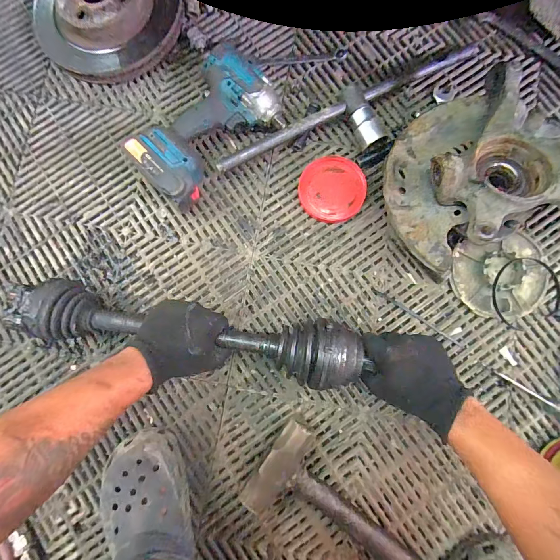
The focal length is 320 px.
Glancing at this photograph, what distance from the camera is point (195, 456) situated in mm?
458

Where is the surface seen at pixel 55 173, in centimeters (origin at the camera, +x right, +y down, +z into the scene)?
(-35.5, -16.8, 50.3)

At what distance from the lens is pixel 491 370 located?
18.04 inches

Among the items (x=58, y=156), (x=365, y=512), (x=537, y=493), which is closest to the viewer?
(x=537, y=493)

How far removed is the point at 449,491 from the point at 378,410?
0.461 feet

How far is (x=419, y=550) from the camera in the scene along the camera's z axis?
1.415ft

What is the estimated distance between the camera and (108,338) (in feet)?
1.563

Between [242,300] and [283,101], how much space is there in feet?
1.074

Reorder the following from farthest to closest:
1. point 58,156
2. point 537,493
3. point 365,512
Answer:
point 58,156
point 365,512
point 537,493

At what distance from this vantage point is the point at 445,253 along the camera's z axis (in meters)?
0.387

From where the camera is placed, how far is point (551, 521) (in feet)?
0.851

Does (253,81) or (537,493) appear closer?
(537,493)

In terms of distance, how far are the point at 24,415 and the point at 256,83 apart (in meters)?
0.469

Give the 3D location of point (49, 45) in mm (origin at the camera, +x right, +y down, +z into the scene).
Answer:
(-370, -376, 510)

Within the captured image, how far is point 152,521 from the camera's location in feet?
1.280

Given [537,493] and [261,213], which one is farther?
[261,213]

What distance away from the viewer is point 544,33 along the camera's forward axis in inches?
19.51

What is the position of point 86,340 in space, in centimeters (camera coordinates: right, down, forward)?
(-28.9, 9.1, 47.6)

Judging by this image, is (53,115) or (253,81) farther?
(53,115)

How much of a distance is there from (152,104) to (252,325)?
0.393 metres

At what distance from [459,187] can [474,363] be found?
0.258 m

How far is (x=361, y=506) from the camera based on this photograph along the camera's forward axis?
441mm

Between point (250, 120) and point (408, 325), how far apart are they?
384 millimetres
